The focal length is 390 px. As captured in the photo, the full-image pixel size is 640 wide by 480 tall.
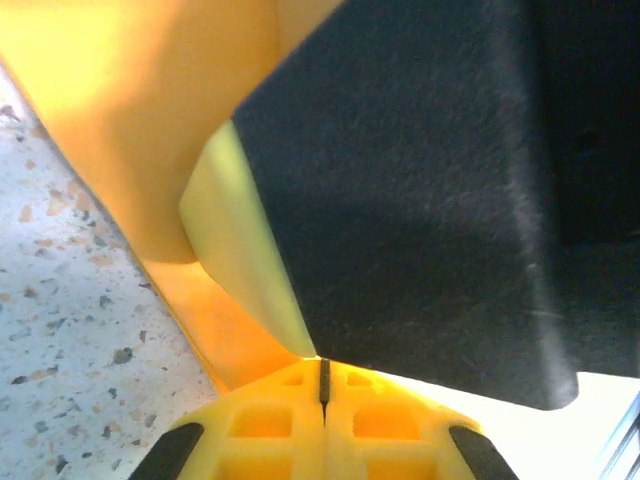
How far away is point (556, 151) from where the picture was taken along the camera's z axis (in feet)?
0.134

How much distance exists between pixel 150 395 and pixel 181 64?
2.79 inches

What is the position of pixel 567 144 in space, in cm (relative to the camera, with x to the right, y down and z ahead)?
(2.6, -1.0, 4.0)

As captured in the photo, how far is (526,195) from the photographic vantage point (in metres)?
0.039

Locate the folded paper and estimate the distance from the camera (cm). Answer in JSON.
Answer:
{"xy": [151, 140], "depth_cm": 7.9}

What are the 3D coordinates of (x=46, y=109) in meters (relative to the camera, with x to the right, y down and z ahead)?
(-0.049, -0.023, 0.069)

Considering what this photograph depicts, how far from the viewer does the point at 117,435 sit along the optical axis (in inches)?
3.19

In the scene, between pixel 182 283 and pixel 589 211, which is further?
pixel 182 283

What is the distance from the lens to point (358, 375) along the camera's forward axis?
0.265 feet

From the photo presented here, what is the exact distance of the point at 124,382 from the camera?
8.1 cm

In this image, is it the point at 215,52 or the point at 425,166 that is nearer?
the point at 425,166

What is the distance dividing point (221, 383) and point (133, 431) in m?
0.020

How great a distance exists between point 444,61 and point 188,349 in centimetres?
7.7

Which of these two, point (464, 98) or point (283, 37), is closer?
point (464, 98)

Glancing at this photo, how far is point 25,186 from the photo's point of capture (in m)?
0.069

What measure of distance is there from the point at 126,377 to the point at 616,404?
257 mm

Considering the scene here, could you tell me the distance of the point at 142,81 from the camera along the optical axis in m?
0.077

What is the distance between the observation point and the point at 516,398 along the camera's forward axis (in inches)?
1.90
